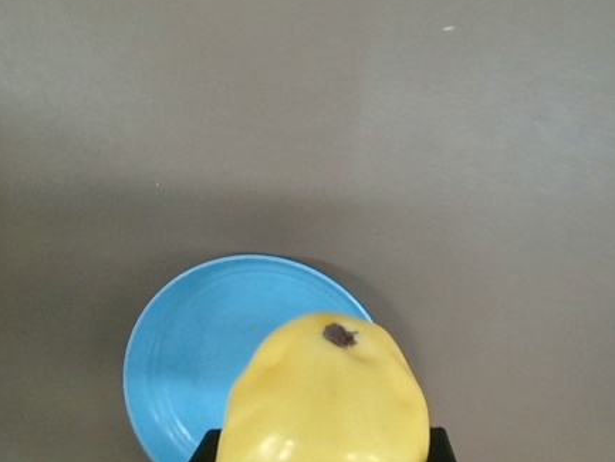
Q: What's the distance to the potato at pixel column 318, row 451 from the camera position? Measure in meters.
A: I'd say 0.118 meters.
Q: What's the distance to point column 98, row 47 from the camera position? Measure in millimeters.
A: It's 405 millimeters away.
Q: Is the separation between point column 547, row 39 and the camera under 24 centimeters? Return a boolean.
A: False
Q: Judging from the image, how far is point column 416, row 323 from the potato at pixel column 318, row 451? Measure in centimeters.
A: My estimate is 27.9 centimeters.
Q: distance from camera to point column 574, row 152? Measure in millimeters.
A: About 353 millimeters.
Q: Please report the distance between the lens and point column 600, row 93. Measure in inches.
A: I'd estimate 13.6 inches.
